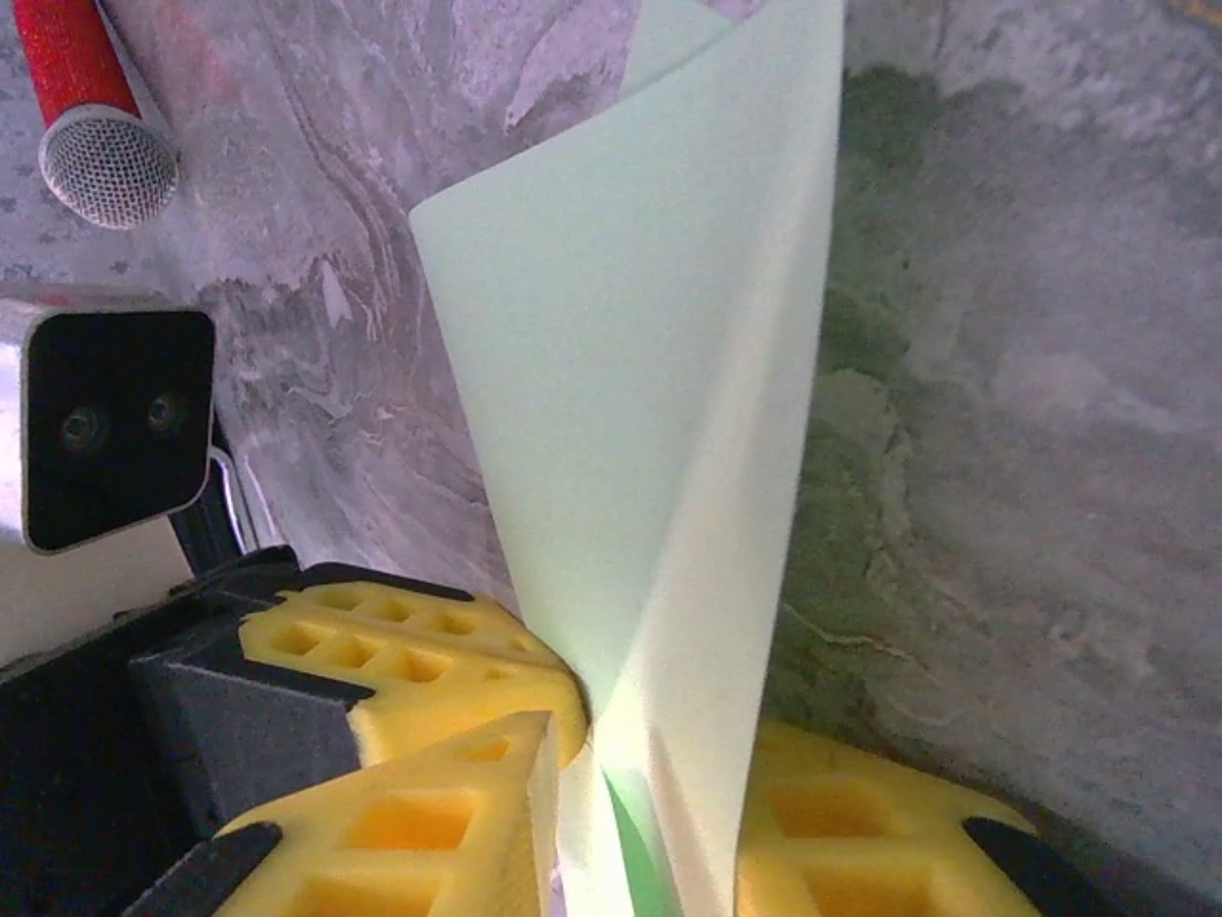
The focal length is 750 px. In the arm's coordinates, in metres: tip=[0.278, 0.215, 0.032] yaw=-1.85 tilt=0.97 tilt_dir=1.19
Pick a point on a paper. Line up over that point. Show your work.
Paper: pixel (652, 344)
Going straight down, the gripper lands at: (690, 706)
Error right in the image: about -0.009 m
Error up in the image: about 0.047 m
Image right, in the arm's axes = (cos(yaw), sin(yaw)) = (cos(-1.85), sin(-1.85)) = (-0.276, -0.961)
Image up, in the arm's axes = (-sin(yaw), cos(yaw)) = (0.961, -0.276)
Move = error right * image right + error up * image up = -0.009 * (-0.276, -0.961) + 0.047 * (0.961, -0.276) = (0.048, -0.004) m
New position = tip + move = (0.278, 0.215) + (0.048, -0.004) = (0.326, 0.211) m
Length of the move = sqrt(0.048^2 + (-0.004)^2) = 0.048 m
Lined up before moving (within 0.02 m)? 0.048 >= 0.02, so no
